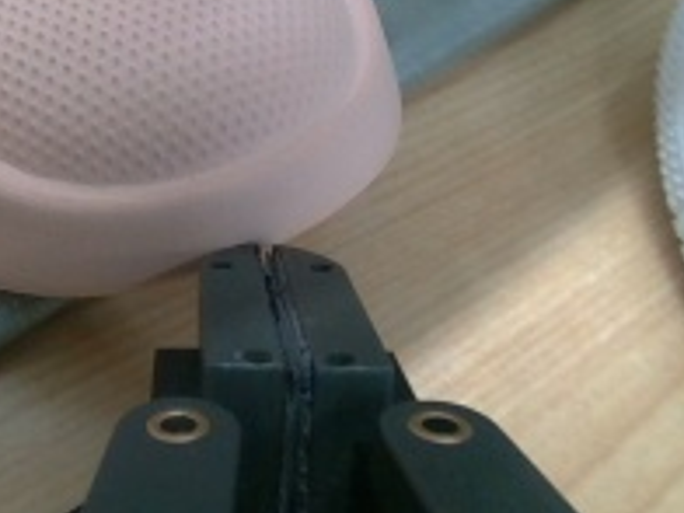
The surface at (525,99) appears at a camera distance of 17.6 centimetres.
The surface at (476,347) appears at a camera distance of 14.3 centimetres.
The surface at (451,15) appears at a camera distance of 17.3 centimetres.
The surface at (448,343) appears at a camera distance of 14.1 centimetres.
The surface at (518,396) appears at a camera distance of 14.0 centimetres.
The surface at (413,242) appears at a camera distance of 15.0 centimetres.
